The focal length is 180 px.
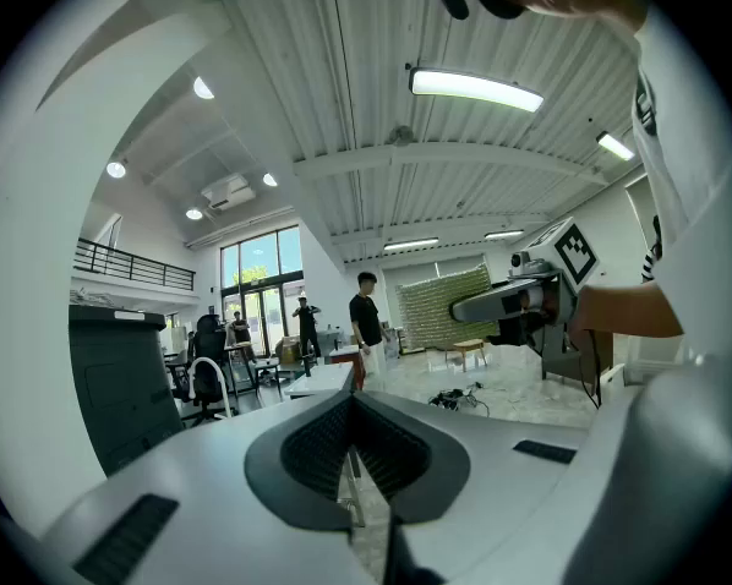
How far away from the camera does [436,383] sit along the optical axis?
2496 mm

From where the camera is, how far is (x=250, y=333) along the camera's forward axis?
488.7cm

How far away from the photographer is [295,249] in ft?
17.205

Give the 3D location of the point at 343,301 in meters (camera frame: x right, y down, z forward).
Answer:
(-0.607, 0.246, 4.896)

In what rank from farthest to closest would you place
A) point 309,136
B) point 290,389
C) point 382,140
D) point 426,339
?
1. point 382,140
2. point 309,136
3. point 290,389
4. point 426,339

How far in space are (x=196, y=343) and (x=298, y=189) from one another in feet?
5.799

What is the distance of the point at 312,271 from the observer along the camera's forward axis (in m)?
4.944

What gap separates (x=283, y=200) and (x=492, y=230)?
223.03 inches

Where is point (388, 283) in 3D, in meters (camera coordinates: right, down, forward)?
(0.633, -0.258, 5.137)

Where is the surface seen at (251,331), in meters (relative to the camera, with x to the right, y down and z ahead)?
(-3.456, 1.160, 4.921)

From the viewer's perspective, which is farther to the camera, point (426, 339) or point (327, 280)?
point (327, 280)

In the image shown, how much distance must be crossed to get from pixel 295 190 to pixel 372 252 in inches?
124.12

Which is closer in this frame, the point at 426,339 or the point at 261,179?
the point at 426,339

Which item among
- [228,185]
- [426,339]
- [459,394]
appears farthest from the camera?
[228,185]

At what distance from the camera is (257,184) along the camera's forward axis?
424.5cm

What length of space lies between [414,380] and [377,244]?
115.77 inches

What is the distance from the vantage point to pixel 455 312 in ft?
0.707

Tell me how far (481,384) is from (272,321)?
521.8 centimetres

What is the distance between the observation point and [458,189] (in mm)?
2480

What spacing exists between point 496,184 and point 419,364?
3568 millimetres

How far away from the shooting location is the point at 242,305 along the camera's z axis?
197.06 inches

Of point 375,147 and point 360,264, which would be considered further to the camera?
point 360,264

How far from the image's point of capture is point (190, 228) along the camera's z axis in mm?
4440
